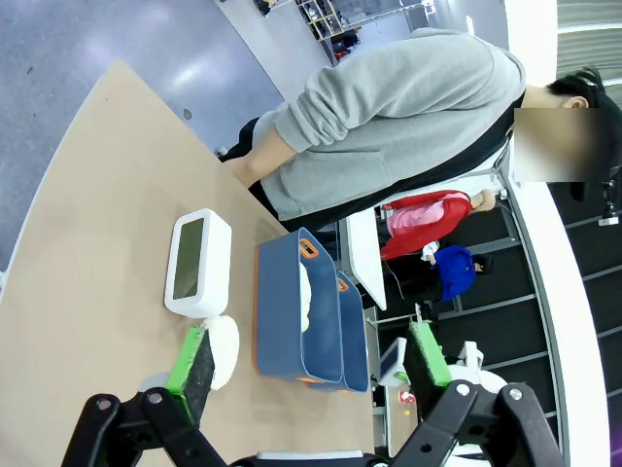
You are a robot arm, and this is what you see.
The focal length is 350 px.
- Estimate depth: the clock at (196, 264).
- Approximately 16.3 in.
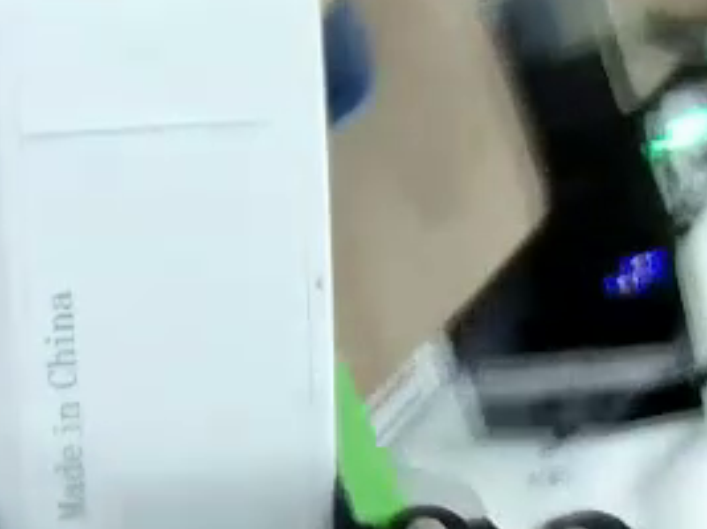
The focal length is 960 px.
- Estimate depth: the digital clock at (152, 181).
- Approximately 4.6 in.
